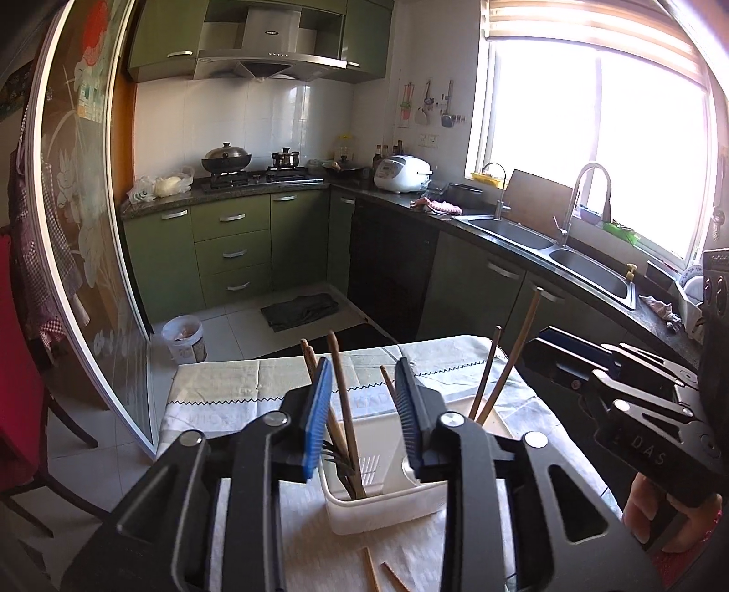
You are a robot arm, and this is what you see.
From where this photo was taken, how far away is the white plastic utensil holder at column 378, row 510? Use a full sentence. The white plastic utensil holder at column 378, row 510 lies at roughly 0.16 meters from the camera.
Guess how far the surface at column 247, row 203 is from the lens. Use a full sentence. The estimated depth of the surface at column 247, row 203 from the camera is 1.41 meters.
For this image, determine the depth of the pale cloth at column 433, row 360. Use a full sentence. Measured from the camera, the pale cloth at column 433, row 360 is 0.48 meters away.
